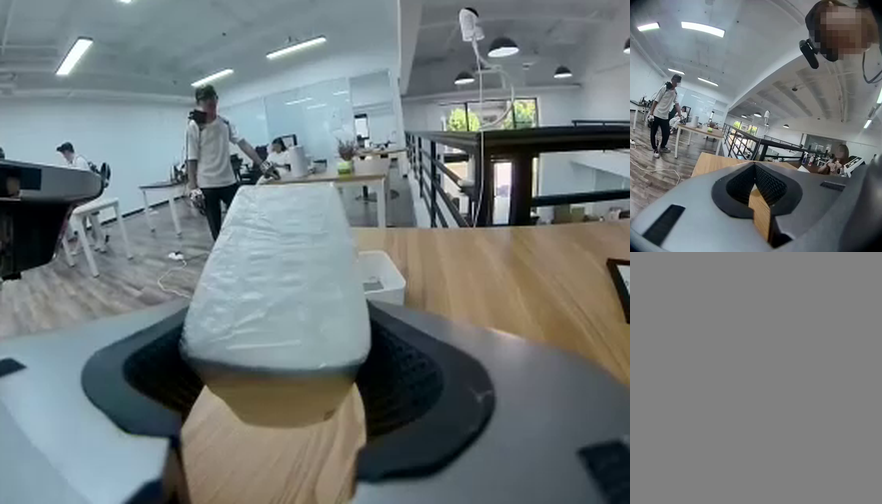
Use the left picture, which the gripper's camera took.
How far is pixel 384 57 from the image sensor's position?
3.657 metres

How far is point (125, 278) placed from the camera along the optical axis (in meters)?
2.029

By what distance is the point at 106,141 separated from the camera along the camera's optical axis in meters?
3.565

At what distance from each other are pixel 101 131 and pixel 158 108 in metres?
1.619

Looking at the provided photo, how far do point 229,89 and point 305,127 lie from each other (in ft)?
7.614

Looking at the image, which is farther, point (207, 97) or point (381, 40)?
point (381, 40)

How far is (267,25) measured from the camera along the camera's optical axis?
10.739 ft

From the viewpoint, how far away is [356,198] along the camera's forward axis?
3964 millimetres

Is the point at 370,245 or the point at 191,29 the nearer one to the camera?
the point at 370,245

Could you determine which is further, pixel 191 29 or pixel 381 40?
pixel 381 40

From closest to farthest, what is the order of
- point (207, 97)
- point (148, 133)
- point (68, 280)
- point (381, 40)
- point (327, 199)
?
point (327, 199), point (207, 97), point (68, 280), point (381, 40), point (148, 133)

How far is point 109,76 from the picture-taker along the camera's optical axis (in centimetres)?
293.4

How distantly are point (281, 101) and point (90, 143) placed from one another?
14.304 ft

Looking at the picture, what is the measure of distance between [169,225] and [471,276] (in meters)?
4.228

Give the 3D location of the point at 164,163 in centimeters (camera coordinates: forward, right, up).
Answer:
(488.0, -369.9, 203.5)

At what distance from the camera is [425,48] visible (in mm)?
4213

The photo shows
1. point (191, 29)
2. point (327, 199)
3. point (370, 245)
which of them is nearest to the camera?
point (327, 199)

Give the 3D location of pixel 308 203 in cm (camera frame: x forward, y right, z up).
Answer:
(9.9, -0.2, 2.0)

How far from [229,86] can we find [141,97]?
7.260 ft

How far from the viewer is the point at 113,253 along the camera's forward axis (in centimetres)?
262.4

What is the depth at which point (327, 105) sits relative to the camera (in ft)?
14.488

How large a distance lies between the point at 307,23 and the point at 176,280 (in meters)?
5.102

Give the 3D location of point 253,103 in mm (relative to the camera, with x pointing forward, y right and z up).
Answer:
(4800, -1434, 3495)
